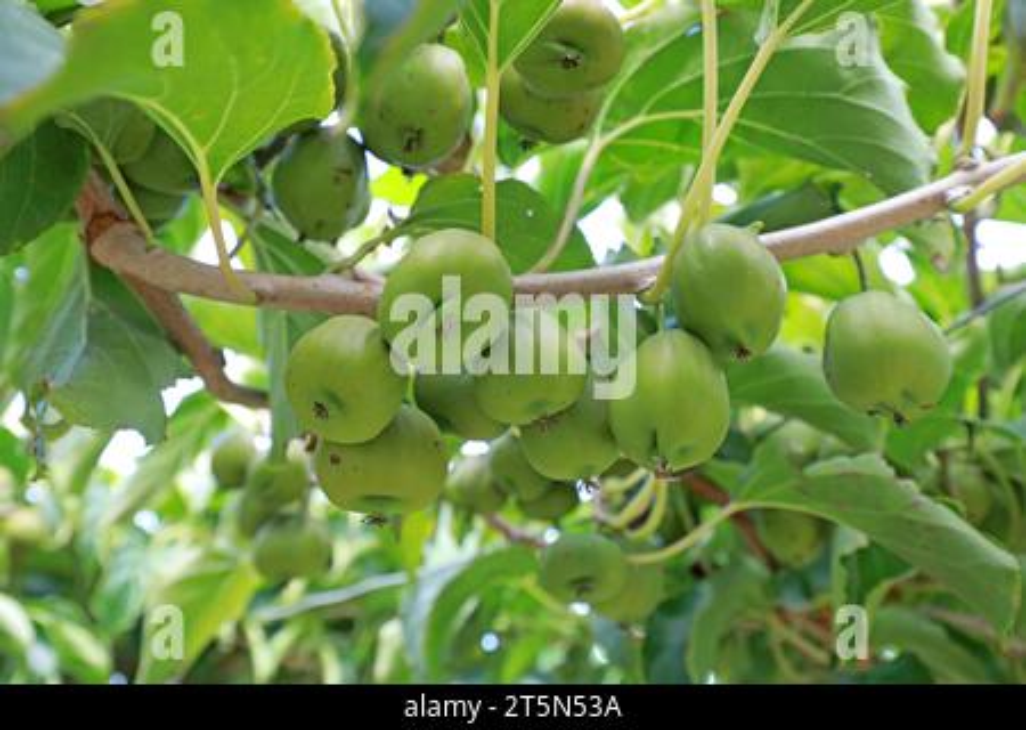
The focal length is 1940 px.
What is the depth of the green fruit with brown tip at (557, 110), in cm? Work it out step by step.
Endpoints: (499, 88), (598, 113)
Physical size ~ 2.2 cm
Size in the image = sqrt((598 - 499)**2 + (113 - 88)**2) = 102 px
Depth = focal length * physical size / size in the image = 1940 * 2.2 / 102 = 41.8 cm
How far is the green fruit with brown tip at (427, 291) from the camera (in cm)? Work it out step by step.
Endpoints: (444, 228), (444, 372)
Physical size ~ 2.5 cm
Size in the image = 372 - 228 = 144 px
Depth = focal length * physical size / size in the image = 1940 * 2.5 / 144 = 33.7 cm
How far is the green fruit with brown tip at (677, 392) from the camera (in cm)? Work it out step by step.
Endpoints: (670, 328), (670, 474)
Physical size ~ 2.6 cm
Size in the image = 474 - 328 = 146 px
Depth = focal length * physical size / size in the image = 1940 * 2.6 / 146 = 34.5 cm
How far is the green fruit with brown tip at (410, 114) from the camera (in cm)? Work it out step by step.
Endpoints: (419, 45), (419, 170)
Physical size ~ 2.5 cm
Size in the image = 170 - 45 = 125 px
Depth = focal length * physical size / size in the image = 1940 * 2.5 / 125 = 38.8 cm
